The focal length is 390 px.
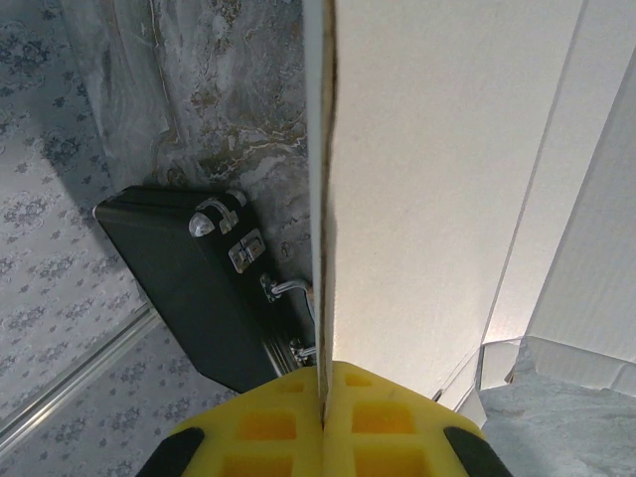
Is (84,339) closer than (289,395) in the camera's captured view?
No

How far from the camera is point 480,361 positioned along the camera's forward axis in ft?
0.758

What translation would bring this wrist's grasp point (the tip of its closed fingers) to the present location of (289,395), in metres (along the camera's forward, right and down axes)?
(-0.018, -0.007, -0.005)

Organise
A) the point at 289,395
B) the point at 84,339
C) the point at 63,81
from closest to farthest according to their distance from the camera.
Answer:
the point at 289,395, the point at 63,81, the point at 84,339

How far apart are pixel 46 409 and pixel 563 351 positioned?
0.795m

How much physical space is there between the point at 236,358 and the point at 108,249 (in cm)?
32.7

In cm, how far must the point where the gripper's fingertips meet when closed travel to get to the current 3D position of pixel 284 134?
23.9

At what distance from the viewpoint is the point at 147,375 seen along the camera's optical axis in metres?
0.745

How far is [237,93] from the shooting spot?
0.991ft

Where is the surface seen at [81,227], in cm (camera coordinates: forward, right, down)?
(56.1, -34.6, -1.7)

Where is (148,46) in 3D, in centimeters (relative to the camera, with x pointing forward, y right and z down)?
(32.5, -14.5, -16.3)

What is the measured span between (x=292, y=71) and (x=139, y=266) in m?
0.306

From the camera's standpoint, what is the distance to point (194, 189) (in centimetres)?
41.6

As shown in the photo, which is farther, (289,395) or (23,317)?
(23,317)

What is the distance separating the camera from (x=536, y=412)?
0.326 metres

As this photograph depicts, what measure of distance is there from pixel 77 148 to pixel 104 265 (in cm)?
22.9

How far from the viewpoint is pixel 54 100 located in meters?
0.433

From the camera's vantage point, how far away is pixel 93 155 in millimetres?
513

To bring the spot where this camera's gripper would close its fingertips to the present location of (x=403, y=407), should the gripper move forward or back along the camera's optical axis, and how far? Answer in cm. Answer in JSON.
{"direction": "back", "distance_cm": 2.3}

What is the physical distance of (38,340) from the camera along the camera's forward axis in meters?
0.605

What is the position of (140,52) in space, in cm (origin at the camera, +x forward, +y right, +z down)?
(33.6, -15.6, -16.3)

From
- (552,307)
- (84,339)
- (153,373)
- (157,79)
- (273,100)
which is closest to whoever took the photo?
(552,307)

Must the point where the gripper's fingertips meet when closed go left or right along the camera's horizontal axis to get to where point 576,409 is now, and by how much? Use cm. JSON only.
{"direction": "right", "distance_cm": 20.0}

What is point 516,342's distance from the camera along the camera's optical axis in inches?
9.12

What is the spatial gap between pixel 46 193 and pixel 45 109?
0.109 meters

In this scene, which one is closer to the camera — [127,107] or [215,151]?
[215,151]

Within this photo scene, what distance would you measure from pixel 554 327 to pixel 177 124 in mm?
346
